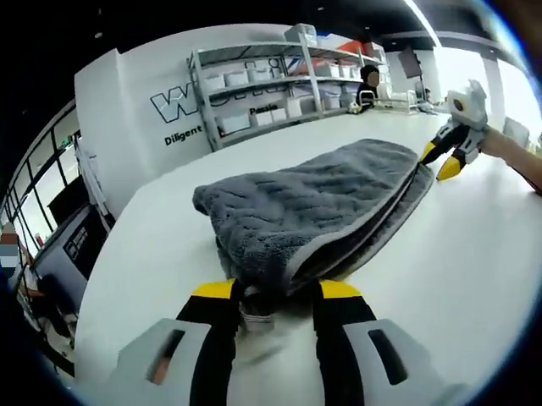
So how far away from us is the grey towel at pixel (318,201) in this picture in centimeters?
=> 15.2 centimetres
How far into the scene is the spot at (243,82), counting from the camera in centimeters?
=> 187.3 centimetres
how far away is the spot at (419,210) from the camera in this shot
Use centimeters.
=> 15.9 centimetres
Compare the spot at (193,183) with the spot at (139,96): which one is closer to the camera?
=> the spot at (193,183)
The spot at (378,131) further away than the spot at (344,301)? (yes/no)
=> yes
